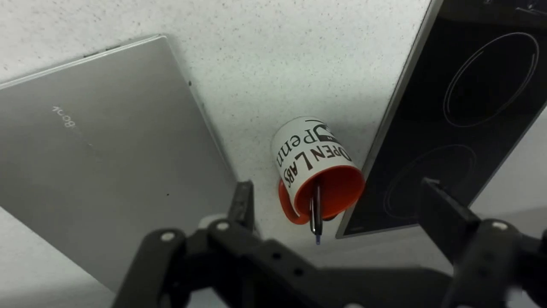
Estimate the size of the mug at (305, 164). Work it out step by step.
Actual size: about 12.6 cm
Edge pixels: (281, 127), (337, 214)
Size in the image = sqrt((337 - 281)^2 + (214 - 127)^2) = 103 px
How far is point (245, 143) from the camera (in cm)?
39.5
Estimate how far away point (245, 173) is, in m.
0.43
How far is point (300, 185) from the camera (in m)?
0.33
